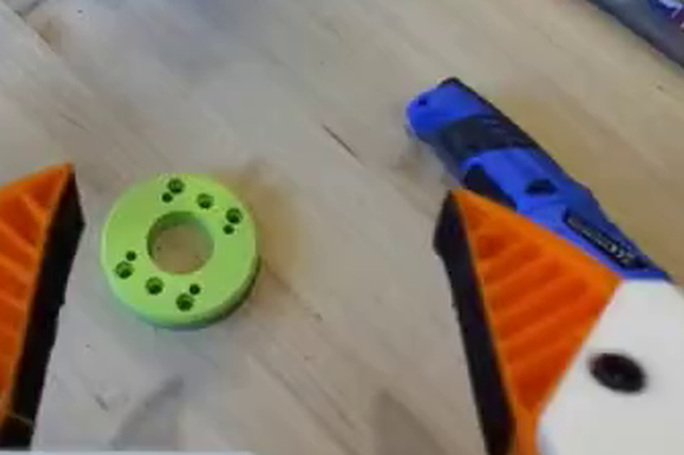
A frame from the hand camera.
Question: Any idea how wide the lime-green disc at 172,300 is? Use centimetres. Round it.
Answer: 9 cm

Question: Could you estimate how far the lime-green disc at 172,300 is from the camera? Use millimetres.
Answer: 407 mm

